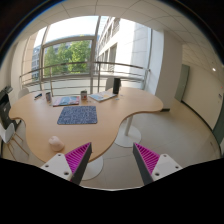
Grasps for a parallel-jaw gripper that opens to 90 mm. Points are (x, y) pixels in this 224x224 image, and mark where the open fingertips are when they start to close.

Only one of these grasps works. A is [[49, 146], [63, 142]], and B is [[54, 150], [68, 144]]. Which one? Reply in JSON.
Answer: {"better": "A", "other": "slips"}

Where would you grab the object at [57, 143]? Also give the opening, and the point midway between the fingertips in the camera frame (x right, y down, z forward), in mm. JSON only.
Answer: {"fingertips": [[50, 147], [62, 140]], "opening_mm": 90, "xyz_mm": [-302, 178, 379]}

